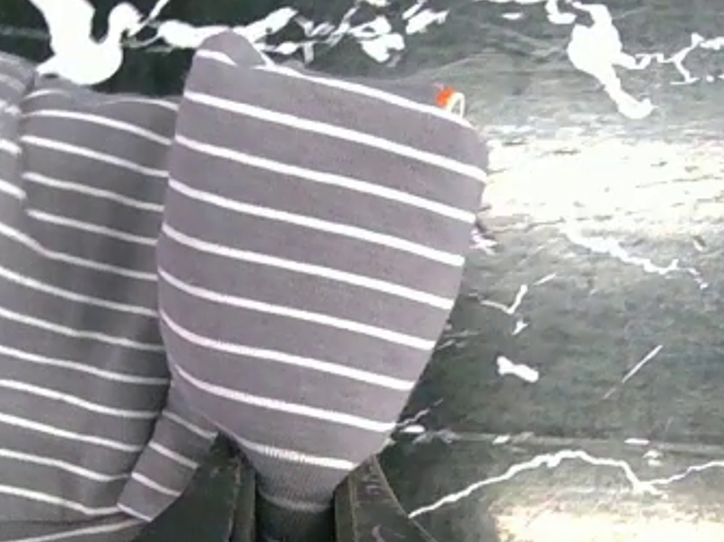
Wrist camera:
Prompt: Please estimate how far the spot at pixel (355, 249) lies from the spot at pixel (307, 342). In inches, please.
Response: approx 0.6in

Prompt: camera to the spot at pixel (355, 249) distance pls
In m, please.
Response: 0.120m from the camera.

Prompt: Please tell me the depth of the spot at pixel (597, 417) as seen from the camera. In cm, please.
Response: I'd say 16.7cm.

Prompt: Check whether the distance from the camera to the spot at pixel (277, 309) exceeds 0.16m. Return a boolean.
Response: false

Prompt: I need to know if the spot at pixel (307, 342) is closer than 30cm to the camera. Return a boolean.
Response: true

